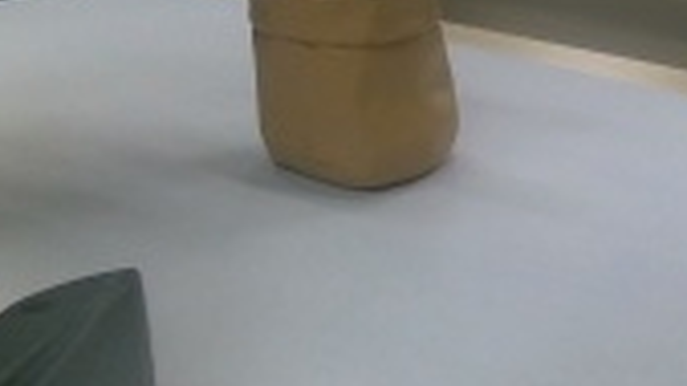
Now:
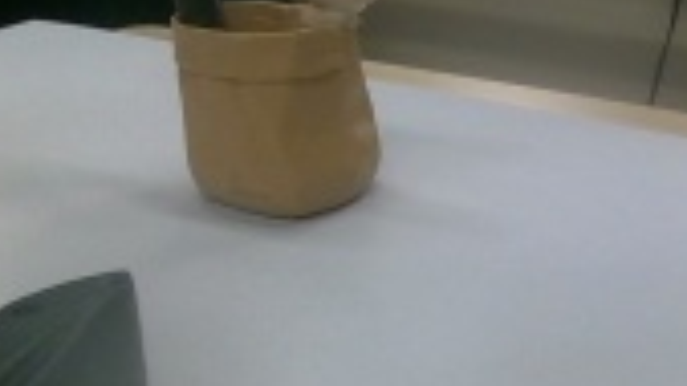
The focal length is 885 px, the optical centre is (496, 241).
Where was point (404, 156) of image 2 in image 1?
[482, 127]
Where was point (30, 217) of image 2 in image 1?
[99, 177]
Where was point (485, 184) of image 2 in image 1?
[567, 162]
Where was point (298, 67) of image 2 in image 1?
[376, 31]
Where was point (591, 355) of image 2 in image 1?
[676, 359]
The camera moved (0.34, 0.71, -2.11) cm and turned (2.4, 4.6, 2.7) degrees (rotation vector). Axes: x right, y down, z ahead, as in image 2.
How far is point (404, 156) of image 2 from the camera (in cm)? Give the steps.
Same point in image 1: (482, 127)
Lens distortion: small
Without the rotation = (482, 127) rotated by (-2.4, -4.6, -2.7) degrees = (406, 167)
Shift in y = 167 - 156 = 11 px
Pixels from centre = 167 - 241 = -74 px
Depth = (focal length * move down - pixels from centre * move ahead) / shift = (885 * 0.71 - (-74) * (-2.11)) / 11 = (628.35 - 156.14) / 11 = 472.21 / 11 = 42.9 cm
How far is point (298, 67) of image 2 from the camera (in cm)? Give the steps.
Same point in image 1: (376, 31)
Lens distortion: small
Without the rotation = (376, 31) rotated by (-2.4, -4.6, -2.7) degrees = (295, 75)
Shift in y = 75 - 67 = 8 px, too small to triangulate
Estimated depth ≈ 34.8 cm
